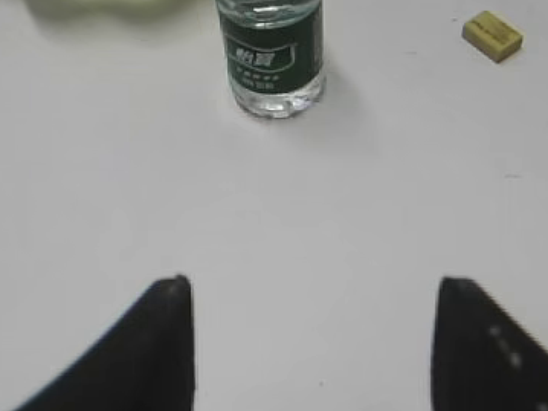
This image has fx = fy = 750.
Input: Along the viewing direction, how far away is point [188, 184]?
Output: The distance from the camera to point [188, 184] is 16.8 in.
Input: Seen from the camera, which is farther off, point [190, 231] or point [86, 29]?
Output: Of point [190, 231] and point [86, 29], the camera is farther from point [86, 29].
Input: distance from camera to point [208, 242]?
Output: Seen from the camera, point [208, 242] lies at a depth of 16.0 in.
Input: Would point [510, 81] be more than 8 in from the camera in this shot?
Output: yes
Input: How much greater is the camera distance to point [99, 202] than to point [473, 387]?
Output: Subtracting the depth of point [473, 387] from that of point [99, 202] gives 12.8 in.
Input: What's the length of the vector from point [208, 242] to point [473, 387]?
Output: distance from point [208, 242] to point [473, 387] is roughly 12.3 in
